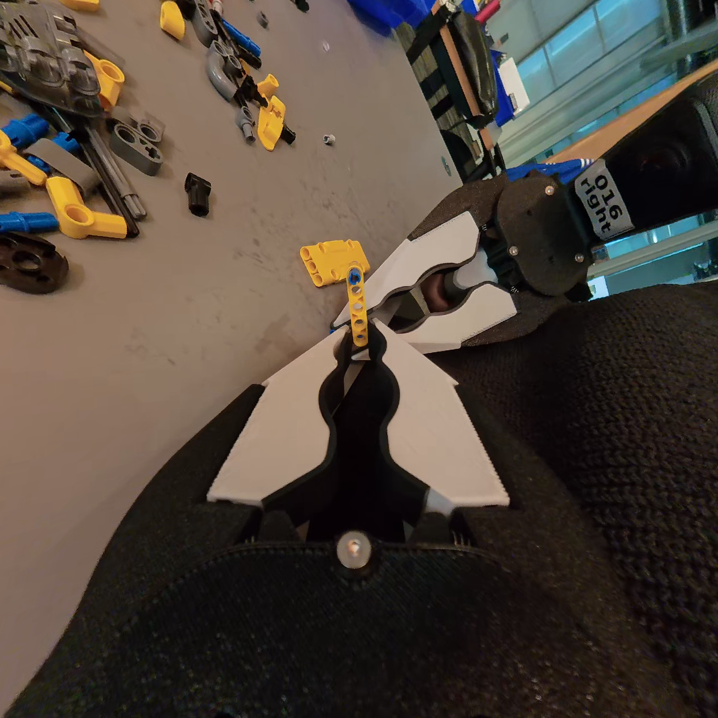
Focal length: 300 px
I want to know how far the grey table near <194, 330> is from the camera. Measure in centimetres. A rough figure will do.

Around 11 centimeters.

In three-dimensional space, how far apart are the blue pin near <354, 276> and the grey table near <194, 330> (centimetres)? A rough figure will do.

Around 7 centimeters.

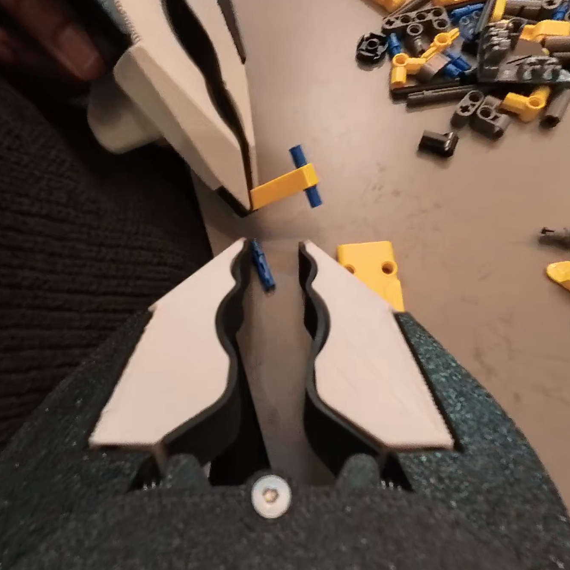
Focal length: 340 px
I want to know how far the flat yellow panel near <375, 266> is from the camera. Measure in centimetres. A rough figure will do.

Around 14 centimeters.

In three-dimensional space, how far apart are the surface at <346, 8> and the black knitted sleeve near <2, 266> (centimetres)? A rough figure will do.

Around 21 centimeters.

